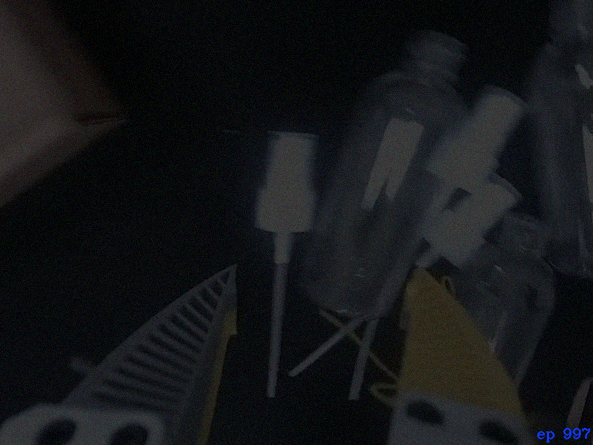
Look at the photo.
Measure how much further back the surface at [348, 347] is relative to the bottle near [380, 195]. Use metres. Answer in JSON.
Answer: {"answer_m": 0.033}
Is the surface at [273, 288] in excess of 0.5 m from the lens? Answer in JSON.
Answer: {"answer": false}
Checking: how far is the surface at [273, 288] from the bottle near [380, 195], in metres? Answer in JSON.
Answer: {"answer_m": 0.071}
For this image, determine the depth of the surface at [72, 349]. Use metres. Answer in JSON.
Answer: {"answer_m": 0.224}
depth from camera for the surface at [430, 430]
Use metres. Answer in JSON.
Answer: {"answer_m": 0.073}
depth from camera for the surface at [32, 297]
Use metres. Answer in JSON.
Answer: {"answer_m": 0.216}
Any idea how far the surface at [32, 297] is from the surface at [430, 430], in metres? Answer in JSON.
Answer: {"answer_m": 0.211}
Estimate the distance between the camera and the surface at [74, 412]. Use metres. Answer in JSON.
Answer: {"answer_m": 0.071}
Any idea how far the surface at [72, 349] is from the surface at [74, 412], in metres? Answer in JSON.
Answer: {"answer_m": 0.175}
